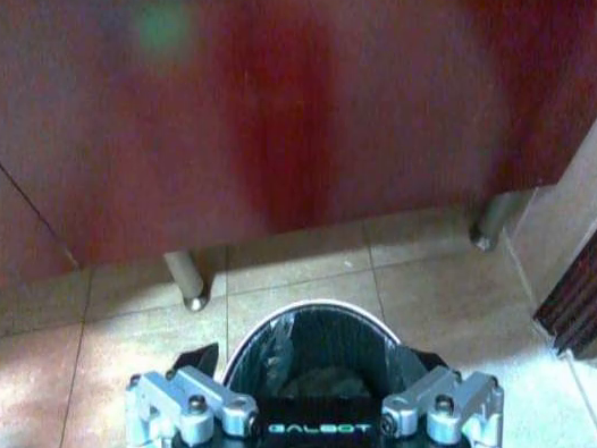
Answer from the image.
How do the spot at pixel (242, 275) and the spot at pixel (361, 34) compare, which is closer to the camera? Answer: the spot at pixel (361, 34)
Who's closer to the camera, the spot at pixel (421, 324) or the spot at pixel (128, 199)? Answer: the spot at pixel (128, 199)
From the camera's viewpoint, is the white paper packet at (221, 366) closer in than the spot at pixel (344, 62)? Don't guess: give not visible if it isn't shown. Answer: not visible
